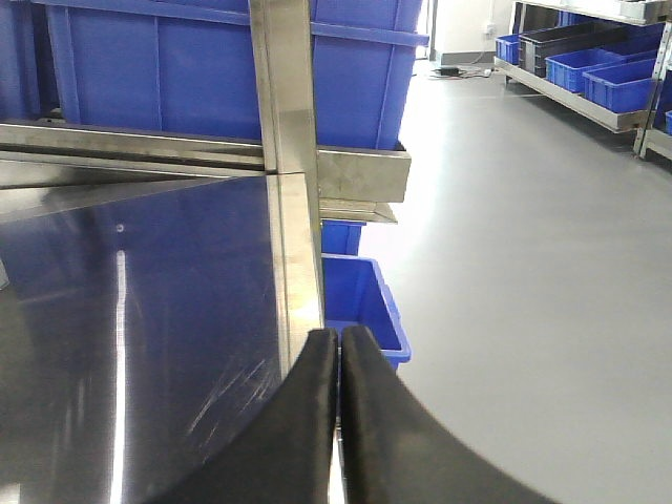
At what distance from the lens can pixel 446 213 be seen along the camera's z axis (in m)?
2.297

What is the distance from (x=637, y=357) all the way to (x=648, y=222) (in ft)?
3.038

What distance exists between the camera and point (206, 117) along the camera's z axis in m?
0.698

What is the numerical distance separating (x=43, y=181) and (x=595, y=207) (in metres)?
2.249

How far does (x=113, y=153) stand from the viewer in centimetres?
66.4

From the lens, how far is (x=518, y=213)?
2.278 m

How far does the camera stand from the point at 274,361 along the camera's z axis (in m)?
0.344

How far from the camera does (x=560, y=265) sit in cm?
190.3

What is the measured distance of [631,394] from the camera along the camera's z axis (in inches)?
53.12

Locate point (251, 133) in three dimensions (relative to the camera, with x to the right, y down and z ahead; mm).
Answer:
(-114, -141, 714)

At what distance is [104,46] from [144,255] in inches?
12.95

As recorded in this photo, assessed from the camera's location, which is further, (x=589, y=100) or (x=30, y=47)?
(x=589, y=100)

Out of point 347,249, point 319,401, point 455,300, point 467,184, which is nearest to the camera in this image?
point 319,401

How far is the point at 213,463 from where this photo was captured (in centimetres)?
6.8

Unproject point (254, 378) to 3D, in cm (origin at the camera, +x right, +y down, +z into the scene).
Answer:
(-5.1, 9.0, 33.0)

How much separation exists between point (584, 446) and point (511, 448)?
0.167 m

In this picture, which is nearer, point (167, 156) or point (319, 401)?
point (319, 401)

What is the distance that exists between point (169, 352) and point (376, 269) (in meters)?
0.886

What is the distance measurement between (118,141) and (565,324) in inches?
55.72

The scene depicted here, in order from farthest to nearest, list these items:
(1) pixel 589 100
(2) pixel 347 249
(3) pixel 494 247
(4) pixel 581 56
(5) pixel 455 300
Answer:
(4) pixel 581 56
(1) pixel 589 100
(3) pixel 494 247
(5) pixel 455 300
(2) pixel 347 249

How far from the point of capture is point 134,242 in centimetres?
49.1

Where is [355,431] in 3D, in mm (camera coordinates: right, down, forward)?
(3, 31, 84)
